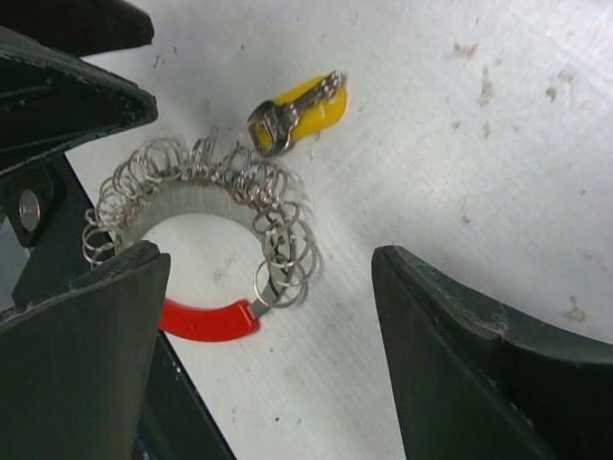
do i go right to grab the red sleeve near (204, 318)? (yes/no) no
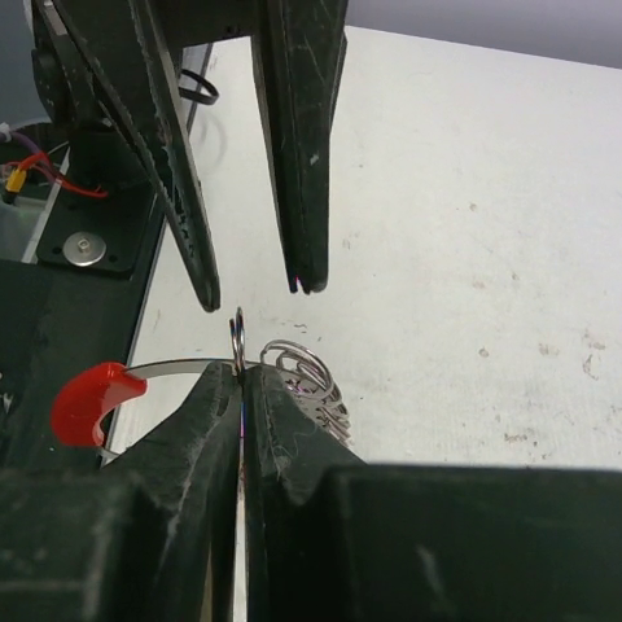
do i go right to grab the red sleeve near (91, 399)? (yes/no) no
